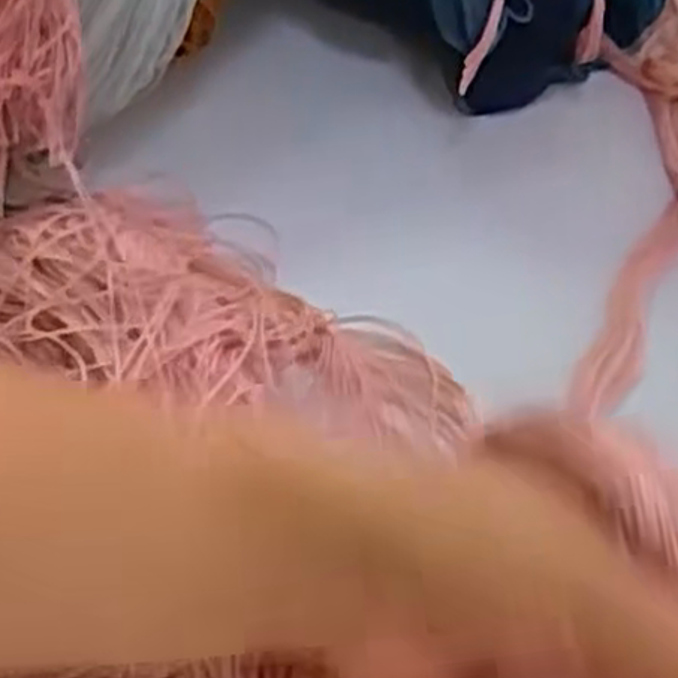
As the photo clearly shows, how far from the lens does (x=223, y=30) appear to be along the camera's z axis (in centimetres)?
51.9

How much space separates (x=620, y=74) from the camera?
0.53 metres

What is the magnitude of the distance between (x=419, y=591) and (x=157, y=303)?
0.515 ft

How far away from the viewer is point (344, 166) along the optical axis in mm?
494

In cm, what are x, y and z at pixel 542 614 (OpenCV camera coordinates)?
(4.6, 6.2, 26.7)

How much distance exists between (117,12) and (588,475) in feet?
0.85

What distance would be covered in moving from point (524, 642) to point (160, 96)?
1.016ft

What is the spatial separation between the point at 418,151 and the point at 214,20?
11.4 centimetres

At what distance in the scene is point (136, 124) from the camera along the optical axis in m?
0.48

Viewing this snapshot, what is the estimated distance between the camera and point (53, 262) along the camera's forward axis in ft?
1.28

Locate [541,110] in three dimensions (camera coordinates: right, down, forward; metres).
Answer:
(0.092, -0.105, 0.508)

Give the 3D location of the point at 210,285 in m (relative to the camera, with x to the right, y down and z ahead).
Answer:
(-0.046, -0.020, 0.399)

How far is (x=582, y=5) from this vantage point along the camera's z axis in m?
0.49

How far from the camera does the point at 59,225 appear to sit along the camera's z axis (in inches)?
15.68

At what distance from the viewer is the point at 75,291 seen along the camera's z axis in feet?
1.27

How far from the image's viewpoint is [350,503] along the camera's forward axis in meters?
0.27
